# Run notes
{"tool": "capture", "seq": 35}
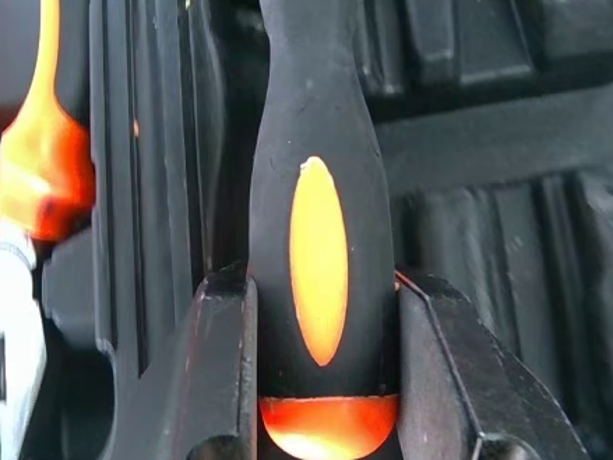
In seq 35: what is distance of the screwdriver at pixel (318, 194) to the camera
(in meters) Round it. About 0.08 metres.
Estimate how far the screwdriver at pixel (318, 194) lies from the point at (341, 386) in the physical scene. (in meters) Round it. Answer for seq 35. Straight line: 0.03 metres.
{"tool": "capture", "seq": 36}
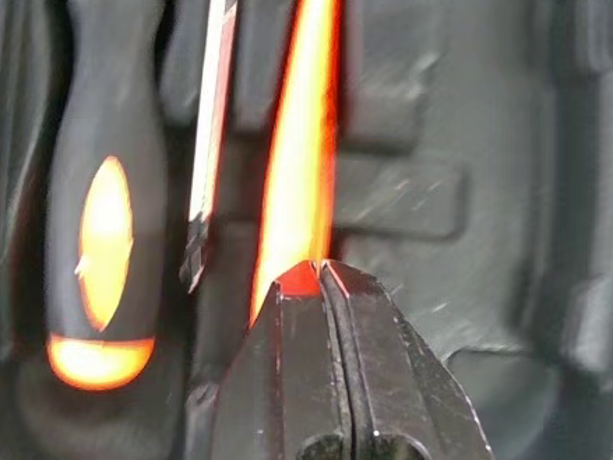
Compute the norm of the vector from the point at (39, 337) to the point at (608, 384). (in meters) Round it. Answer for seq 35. Estimated: 0.11 metres.
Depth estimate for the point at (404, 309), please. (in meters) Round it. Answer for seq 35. 0.08 metres from the camera.
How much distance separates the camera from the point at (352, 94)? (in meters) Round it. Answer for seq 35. Roughly 0.09 metres from the viewpoint.
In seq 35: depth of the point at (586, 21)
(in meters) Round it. It's 0.10 metres away.
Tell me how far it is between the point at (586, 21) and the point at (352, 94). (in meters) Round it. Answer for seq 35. Roughly 0.05 metres.
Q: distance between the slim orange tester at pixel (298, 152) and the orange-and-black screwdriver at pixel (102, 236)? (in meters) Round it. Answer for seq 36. 0.04 metres or so.
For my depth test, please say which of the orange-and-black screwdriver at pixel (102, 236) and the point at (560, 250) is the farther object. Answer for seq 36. It would be the point at (560, 250).
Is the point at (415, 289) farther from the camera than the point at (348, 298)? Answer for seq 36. yes
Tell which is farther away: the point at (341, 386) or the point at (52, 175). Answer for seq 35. The point at (52, 175) is farther.
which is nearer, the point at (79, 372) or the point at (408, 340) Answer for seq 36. It's the point at (408, 340).
